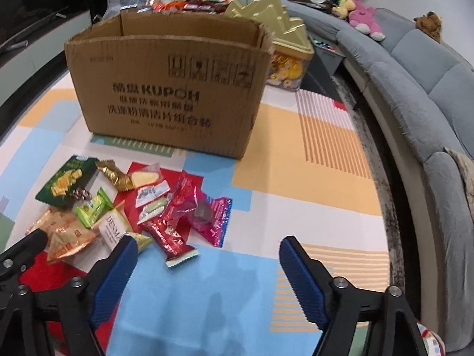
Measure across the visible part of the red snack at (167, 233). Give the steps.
Actual size ≈ 4.9 cm
Edges: (157, 217), (184, 260)
Size in pixels = √((184 − 157)² + (260 − 217)²) = 51 px
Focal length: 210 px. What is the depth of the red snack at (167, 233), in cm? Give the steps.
Depth = focal length × actual size ÷ size in pixels = 210 × 4.9 ÷ 51 = 20.2 cm
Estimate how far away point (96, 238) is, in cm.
19.5
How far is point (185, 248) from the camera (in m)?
0.197
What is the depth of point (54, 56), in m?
0.984
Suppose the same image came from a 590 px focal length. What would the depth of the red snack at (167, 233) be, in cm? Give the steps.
Depth = focal length × actual size ÷ size in pixels = 590 × 4.9 ÷ 51 = 56.7 cm
